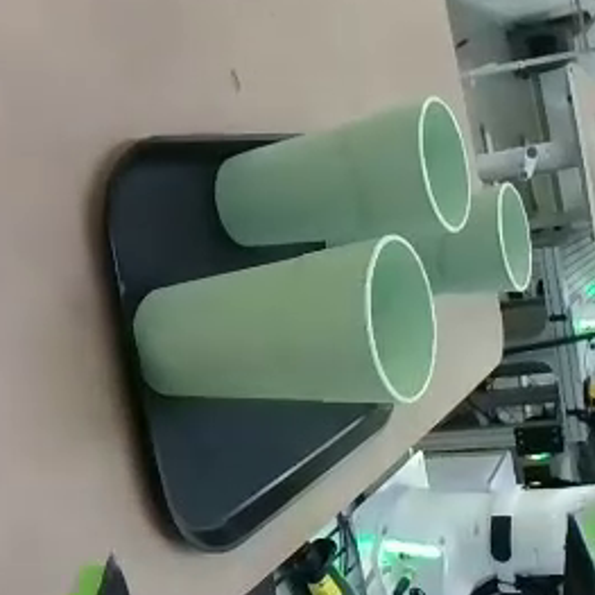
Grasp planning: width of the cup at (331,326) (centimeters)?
Approximately 7.1 centimeters
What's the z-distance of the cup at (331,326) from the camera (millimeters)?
Approximately 389 millimeters
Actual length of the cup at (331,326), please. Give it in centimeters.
Approximately 17.1 centimeters
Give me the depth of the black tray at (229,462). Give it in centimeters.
Approximately 52.6 centimeters
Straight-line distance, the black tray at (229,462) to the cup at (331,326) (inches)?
Approximately 7.4 inches
